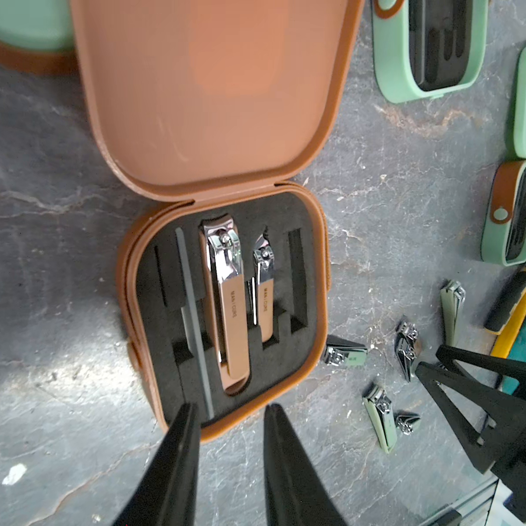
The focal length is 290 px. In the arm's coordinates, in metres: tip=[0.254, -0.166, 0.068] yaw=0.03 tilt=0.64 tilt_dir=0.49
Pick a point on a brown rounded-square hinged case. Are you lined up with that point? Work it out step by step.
Brown rounded-square hinged case: pixel (212, 81)
Going straight down, the gripper lands at: (175, 360)
Offset right in the picture ≈ 0.011 m
Offset up in the picture ≈ 0.104 m
Picture right, in the arm's axes = (cos(yaw), sin(yaw)) = (cos(0.03), sin(0.03)) = (1.000, 0.030)
Picture up, in the arm's axes = (-sin(yaw), cos(yaw)) = (-0.030, 1.000)
Move = offset right · picture right + offset up · picture up = 0.011 · (1.000, 0.030) + 0.104 · (-0.030, 1.000) = (0.008, 0.104) m
Target = tip + move = (0.254, -0.166) + (0.008, 0.104) = (0.262, -0.062) m
Length of the move = √(0.008² + 0.104²) = 0.104 m
Lined up (within 0.02 m)? 0.104 ≥ 0.02, so no
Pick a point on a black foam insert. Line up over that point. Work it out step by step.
Black foam insert: pixel (279, 214)
Going straight down, the gripper lands at: (175, 360)
Offset right in the picture ≈ 0.058 m
Offset up in the picture ≈ 0.057 m
Picture right, in the arm's axes = (cos(yaw), sin(yaw)) = (cos(0.03), sin(0.03)) = (1.000, 0.030)
Picture up, in the arm's axes = (-sin(yaw), cos(yaw)) = (-0.030, 1.000)
Move = offset right · picture right + offset up · picture up = 0.058 · (1.000, 0.030) + 0.057 · (-0.030, 1.000) = (0.056, 0.059) m
Target = tip + move = (0.254, -0.166) + (0.056, 0.059) = (0.310, -0.107) m
Length of the move = √(0.056² + 0.059²) = 0.081 m
Lined up before moving (within 0.02 m)? 0.081 ≥ 0.02, so no
